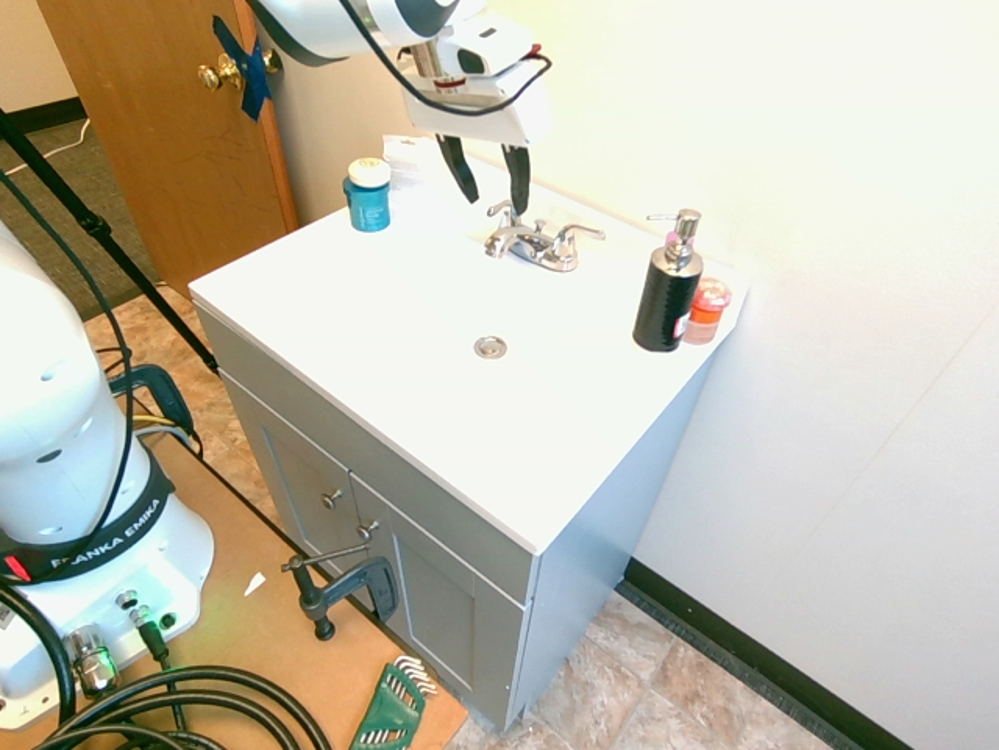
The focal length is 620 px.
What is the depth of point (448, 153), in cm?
74.9
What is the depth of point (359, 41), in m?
0.551
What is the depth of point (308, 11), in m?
0.530
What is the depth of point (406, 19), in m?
0.516
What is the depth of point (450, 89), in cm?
66.8
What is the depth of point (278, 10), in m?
0.536
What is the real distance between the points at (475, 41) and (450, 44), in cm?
2.8
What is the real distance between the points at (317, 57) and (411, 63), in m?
0.149
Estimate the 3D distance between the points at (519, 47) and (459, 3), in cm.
6.9
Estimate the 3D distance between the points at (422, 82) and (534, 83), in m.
0.148
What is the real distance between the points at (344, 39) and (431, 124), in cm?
18.3
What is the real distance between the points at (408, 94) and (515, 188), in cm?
16.9
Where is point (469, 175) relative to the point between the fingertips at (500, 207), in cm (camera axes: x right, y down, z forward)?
-3.9, -3.9, 0.1
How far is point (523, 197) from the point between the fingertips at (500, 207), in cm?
5.6
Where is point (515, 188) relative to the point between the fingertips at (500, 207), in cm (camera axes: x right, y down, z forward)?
1.8, -0.5, -5.9
